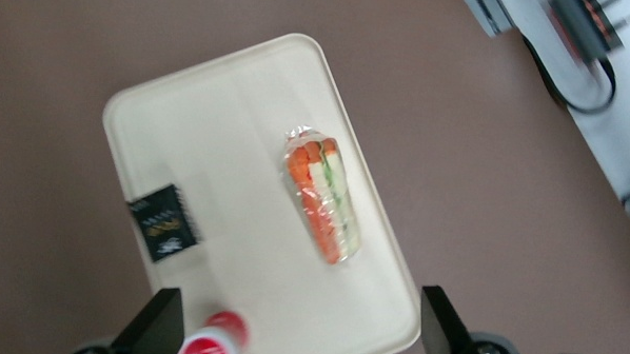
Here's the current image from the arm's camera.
[request] how far sideways is the small black packet from the tool tip
I need it in meters. Number only. Use signs: + is right.
[reply] -0.175
[request] Relative to the hand, does the tray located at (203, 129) fall on the left or right?
[reply] left
[request] would 0.1 meters of forward travel leave the gripper short of the tray
(yes/no)
[reply] Yes.
[request] Give the along-axis distance from the fingertip plane to the small black packet. I need it in meters. Number only.
[reply] 0.272
[request] wrist camera vertical offset from the gripper's centerline to the tray
I need it in meters. Number only. Use signs: + is down.
[reply] -0.038
